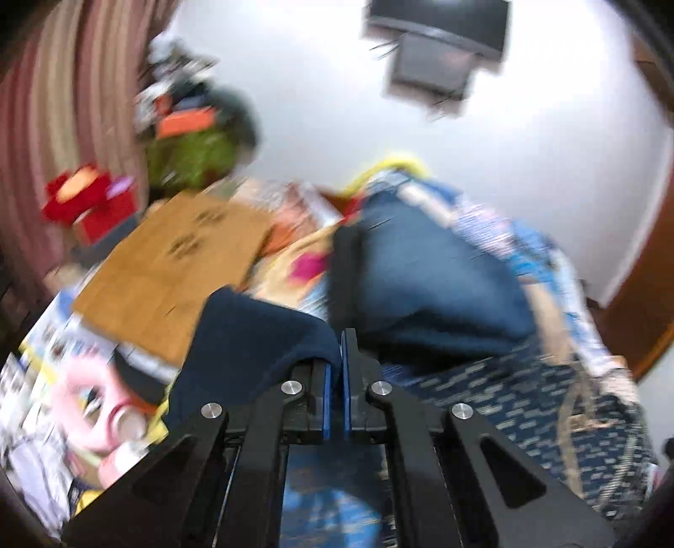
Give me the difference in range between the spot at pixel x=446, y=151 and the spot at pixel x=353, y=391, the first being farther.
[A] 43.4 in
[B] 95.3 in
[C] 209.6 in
A
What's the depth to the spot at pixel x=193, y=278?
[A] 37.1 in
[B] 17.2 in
B
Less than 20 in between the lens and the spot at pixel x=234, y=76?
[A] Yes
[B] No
B
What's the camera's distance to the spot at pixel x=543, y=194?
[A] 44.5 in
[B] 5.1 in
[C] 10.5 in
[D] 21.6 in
A
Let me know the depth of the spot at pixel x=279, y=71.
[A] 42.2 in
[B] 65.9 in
A
